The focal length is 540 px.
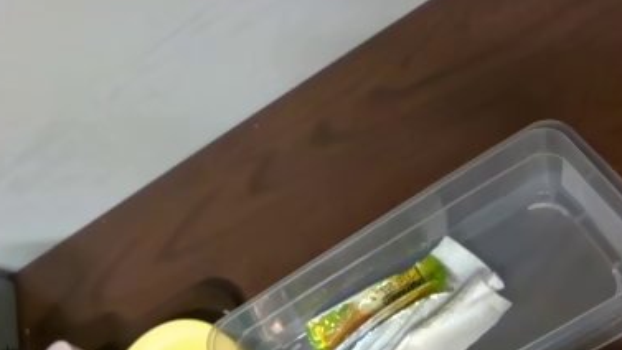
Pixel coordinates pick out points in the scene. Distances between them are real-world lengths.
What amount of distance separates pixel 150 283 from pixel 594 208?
451 mm

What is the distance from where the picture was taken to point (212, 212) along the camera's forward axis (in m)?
0.608

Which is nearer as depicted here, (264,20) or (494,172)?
(494,172)

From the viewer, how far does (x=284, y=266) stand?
1.763 feet

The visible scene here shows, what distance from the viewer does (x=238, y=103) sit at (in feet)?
2.045

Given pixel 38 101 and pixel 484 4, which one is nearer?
pixel 38 101

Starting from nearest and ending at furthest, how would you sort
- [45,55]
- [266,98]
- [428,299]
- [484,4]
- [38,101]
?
[428,299] < [45,55] < [38,101] < [484,4] < [266,98]

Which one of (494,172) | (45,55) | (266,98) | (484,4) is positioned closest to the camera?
(494,172)

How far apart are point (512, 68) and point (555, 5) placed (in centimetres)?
7.7

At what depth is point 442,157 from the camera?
517 mm

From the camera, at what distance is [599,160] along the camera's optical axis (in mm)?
366

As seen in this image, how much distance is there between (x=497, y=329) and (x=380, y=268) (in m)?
0.105

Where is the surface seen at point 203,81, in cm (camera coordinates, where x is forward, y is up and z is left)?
(58.2, 10.1, 11.7)

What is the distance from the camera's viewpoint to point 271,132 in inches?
24.43

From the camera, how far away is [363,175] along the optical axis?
54.4 centimetres

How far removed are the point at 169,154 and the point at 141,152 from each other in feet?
0.111

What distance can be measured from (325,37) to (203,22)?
139mm

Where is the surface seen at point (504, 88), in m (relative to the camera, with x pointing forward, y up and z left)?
(0.522, 0.082, -0.184)

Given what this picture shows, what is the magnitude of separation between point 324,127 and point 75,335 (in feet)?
1.252

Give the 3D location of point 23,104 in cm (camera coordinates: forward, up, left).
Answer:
(52.7, 7.0, 28.8)

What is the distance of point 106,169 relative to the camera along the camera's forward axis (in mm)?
626

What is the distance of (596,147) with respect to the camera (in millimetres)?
461
